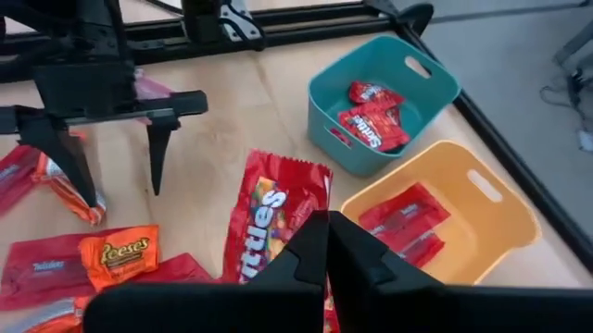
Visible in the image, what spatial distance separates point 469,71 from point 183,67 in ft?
6.777

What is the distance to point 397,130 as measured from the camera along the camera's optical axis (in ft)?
1.344

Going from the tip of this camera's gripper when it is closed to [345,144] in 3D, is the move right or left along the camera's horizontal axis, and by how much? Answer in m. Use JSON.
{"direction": "right", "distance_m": 0.047}

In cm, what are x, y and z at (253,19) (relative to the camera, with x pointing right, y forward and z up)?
(-7.6, 51.1, 25.3)

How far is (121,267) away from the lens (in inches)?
11.48

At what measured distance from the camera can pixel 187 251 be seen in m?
0.323

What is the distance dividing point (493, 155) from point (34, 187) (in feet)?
2.009

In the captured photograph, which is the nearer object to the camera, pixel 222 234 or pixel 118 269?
pixel 118 269

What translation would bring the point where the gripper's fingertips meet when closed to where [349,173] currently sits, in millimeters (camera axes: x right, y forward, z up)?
(59, 297, 12)

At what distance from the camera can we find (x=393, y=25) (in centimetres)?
58.2

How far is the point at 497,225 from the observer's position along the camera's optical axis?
14.01 inches

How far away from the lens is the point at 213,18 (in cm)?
43.7

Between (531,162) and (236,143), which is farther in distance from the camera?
(531,162)

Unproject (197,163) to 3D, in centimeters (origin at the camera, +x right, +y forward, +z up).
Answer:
(-12.6, 37.9, 0.6)

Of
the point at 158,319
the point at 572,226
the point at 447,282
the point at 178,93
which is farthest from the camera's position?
the point at 572,226

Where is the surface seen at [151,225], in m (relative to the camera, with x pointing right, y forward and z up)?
(-0.155, 0.317, -0.060)

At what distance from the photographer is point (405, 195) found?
0.389 metres

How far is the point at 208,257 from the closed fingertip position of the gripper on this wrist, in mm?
252

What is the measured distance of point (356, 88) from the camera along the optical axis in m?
0.457

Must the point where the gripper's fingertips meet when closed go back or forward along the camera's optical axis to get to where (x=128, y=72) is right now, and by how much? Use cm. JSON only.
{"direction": "forward", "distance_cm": 13.0}

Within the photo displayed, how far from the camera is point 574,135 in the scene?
70.82 inches

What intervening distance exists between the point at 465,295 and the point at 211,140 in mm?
392

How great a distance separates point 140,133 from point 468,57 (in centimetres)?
229.4

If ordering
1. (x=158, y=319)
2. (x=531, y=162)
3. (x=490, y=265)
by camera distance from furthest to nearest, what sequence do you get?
(x=531, y=162), (x=490, y=265), (x=158, y=319)

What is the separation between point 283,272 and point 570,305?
0.044 metres

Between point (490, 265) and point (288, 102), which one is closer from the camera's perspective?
point (490, 265)

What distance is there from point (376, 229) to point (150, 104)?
0.278 metres
